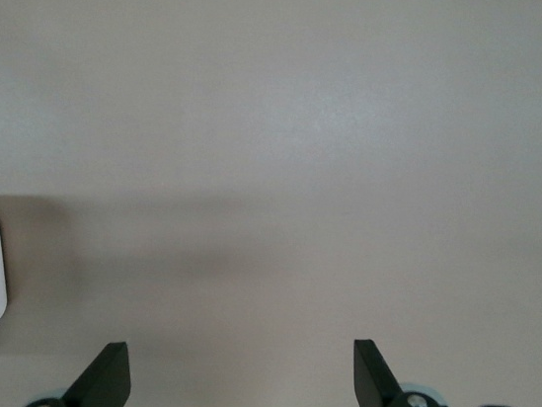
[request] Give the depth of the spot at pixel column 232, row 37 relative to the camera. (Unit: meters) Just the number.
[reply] 0.546
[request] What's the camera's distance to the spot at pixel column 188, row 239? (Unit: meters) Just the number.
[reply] 0.586
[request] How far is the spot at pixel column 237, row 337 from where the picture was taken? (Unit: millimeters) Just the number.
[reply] 609
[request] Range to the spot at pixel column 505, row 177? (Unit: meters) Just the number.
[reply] 0.579
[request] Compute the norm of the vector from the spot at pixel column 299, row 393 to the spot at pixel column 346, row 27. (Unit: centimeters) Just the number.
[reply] 57.4
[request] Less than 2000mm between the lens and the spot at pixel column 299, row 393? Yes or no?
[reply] yes
